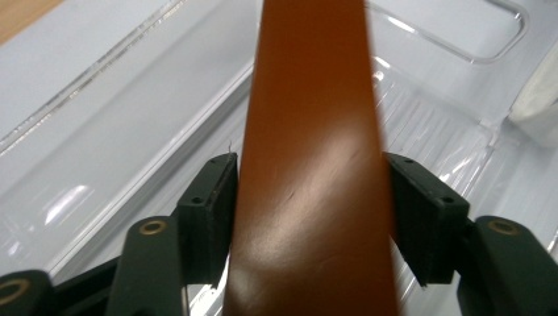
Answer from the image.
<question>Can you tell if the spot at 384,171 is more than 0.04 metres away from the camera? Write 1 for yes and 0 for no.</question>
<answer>1</answer>
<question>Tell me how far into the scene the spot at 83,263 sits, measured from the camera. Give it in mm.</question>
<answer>Depth: 153 millimetres.</answer>
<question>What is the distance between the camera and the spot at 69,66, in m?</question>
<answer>0.200 metres, roughly.</answer>
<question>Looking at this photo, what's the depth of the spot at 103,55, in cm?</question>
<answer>It's 20.3 centimetres away.</answer>
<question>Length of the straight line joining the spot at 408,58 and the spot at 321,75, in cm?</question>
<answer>Looks like 12.7 centimetres.</answer>
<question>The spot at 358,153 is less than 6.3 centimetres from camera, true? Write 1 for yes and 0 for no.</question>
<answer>0</answer>
